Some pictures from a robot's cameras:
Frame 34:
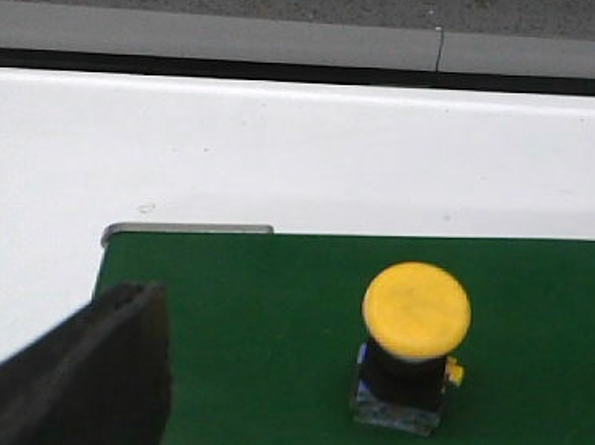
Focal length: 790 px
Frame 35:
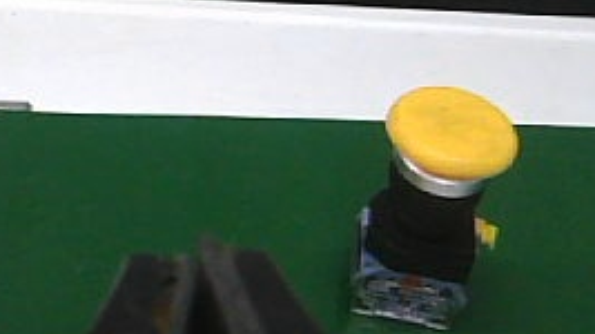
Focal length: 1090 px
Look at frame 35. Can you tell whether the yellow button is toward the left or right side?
right
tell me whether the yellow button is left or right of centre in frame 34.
right
